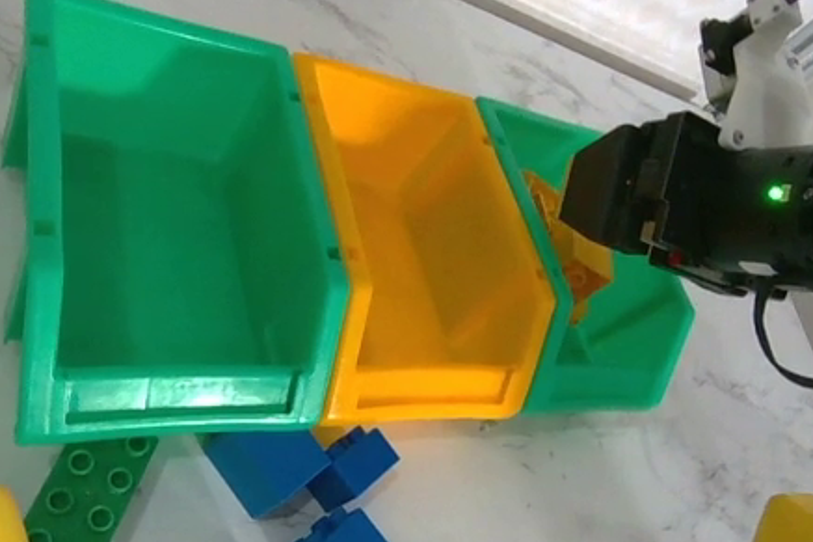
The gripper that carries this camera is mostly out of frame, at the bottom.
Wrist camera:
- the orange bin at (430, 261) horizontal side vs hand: Right
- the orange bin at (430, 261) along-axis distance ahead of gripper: 32.5 centimetres
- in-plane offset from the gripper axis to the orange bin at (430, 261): 2.3 centimetres to the right; 12.2 centimetres down
